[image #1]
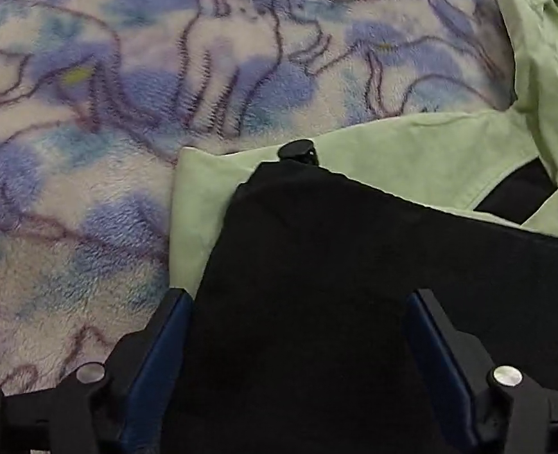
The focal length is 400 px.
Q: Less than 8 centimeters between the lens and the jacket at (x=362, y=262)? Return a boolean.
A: False
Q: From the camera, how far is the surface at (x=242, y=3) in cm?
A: 19.7
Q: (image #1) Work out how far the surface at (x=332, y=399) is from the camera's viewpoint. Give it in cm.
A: 11.8
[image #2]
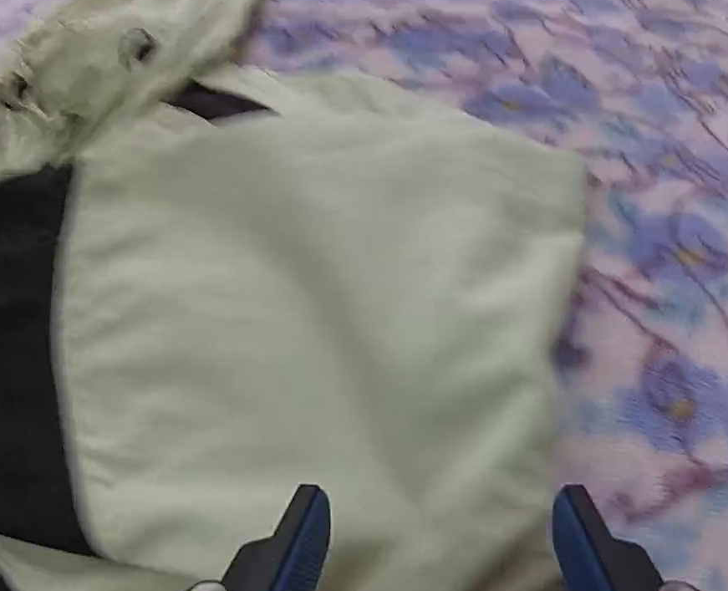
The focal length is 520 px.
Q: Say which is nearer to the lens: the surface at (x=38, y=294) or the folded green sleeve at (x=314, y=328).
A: folded green sleeve at (x=314, y=328)
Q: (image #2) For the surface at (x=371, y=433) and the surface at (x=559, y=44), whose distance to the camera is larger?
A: surface at (x=559, y=44)
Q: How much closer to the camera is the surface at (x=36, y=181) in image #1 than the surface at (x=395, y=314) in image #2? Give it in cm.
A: 3.7
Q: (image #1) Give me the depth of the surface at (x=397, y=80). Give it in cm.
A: 20.9
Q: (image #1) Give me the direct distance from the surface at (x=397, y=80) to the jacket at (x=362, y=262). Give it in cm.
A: 12.8
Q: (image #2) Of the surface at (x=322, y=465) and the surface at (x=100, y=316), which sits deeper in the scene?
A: surface at (x=100, y=316)
